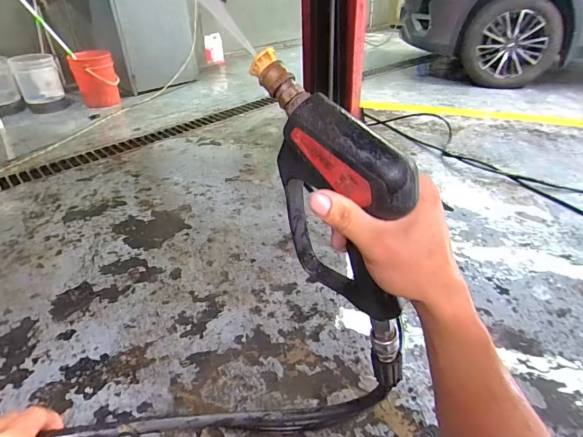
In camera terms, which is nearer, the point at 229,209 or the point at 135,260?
the point at 135,260

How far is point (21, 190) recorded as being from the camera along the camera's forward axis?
1823 mm

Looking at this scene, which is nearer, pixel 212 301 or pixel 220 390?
pixel 220 390

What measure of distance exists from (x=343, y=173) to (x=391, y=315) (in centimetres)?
15.7

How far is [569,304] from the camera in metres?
1.119

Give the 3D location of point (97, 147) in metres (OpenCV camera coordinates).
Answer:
(-1.147, -0.418, 2.223)

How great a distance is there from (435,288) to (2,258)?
1.642m

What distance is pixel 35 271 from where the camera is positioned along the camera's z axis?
4.415ft

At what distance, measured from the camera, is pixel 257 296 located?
1.231 m

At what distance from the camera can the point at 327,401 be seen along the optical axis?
94.4cm

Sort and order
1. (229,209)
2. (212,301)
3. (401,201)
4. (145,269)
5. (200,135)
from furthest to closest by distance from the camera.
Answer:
1. (200,135)
2. (229,209)
3. (145,269)
4. (212,301)
5. (401,201)

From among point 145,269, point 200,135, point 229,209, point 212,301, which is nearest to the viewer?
point 212,301

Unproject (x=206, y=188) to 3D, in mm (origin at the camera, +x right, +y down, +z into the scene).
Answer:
(-404, -141, 1781)

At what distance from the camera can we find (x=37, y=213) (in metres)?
1.646

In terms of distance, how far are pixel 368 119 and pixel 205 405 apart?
1731 mm

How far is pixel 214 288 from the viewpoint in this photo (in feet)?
4.132

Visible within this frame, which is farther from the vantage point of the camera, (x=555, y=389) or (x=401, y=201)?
(x=555, y=389)

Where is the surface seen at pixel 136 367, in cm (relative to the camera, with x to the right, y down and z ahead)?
(-42.3, 40.8, 102.8)

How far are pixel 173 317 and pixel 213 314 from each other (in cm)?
12.3

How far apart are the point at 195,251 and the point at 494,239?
43.75 inches

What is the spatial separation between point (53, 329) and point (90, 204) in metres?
0.718

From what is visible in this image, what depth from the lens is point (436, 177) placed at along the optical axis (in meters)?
1.839

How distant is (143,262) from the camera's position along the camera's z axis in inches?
53.70
